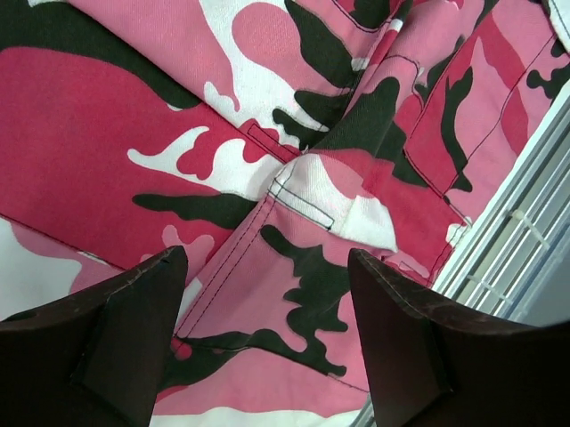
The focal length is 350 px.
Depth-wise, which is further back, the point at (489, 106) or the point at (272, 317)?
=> The point at (489, 106)
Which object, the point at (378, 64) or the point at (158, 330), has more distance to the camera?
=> The point at (378, 64)
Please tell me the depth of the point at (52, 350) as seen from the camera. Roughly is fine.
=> Approximately 0.06 meters
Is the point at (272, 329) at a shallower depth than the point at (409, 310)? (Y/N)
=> N
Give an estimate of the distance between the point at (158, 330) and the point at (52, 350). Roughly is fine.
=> Approximately 0.06 meters
